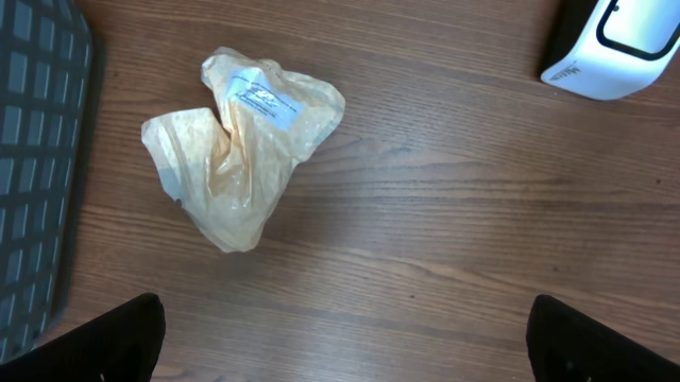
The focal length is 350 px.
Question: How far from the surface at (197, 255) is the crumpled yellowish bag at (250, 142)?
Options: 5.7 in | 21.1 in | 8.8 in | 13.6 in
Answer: 5.7 in

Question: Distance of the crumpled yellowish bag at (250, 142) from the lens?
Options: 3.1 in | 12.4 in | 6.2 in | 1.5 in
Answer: 12.4 in

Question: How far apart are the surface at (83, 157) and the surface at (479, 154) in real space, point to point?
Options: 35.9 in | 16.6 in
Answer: 16.6 in

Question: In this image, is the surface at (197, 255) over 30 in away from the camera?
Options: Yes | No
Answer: No

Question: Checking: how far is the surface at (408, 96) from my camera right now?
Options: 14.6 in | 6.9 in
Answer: 14.6 in

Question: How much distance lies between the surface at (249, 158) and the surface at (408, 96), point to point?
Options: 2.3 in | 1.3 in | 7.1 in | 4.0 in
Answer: 7.1 in

